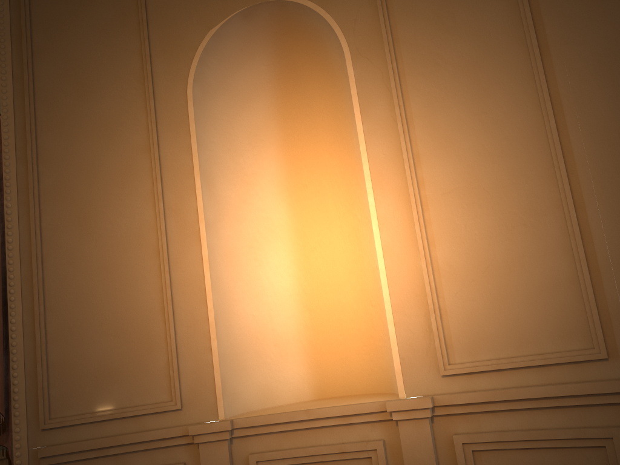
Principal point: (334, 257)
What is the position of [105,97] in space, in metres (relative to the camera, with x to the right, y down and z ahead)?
(-1.31, -0.91, 3.05)

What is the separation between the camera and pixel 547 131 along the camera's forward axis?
232cm

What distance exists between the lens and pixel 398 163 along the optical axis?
268cm

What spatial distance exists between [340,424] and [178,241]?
1.29 metres

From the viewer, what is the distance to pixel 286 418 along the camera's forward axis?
2647 millimetres

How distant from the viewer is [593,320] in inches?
85.4

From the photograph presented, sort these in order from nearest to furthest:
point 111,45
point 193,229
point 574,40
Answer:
1. point 574,40
2. point 193,229
3. point 111,45

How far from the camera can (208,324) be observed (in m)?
2.82

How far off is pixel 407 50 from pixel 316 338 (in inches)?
65.5

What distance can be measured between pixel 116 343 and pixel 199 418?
1.93 feet

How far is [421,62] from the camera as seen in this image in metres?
2.68

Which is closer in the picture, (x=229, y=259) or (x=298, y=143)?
(x=229, y=259)

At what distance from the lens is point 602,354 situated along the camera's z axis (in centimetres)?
214

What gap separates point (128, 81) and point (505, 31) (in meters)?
2.06

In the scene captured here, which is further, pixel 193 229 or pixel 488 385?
pixel 193 229

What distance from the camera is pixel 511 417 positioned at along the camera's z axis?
2.33 m

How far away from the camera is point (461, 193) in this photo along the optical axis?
2520mm

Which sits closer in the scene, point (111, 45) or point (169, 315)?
point (169, 315)

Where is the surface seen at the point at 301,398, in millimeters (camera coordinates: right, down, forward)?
(-195, 820, 3115)

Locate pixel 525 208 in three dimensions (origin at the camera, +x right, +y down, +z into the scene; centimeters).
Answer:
(84, -21, 237)

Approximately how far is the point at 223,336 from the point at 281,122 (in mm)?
1410

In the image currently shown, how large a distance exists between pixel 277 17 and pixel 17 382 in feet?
8.03

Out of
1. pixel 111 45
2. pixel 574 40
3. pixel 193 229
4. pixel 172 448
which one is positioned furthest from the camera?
pixel 111 45
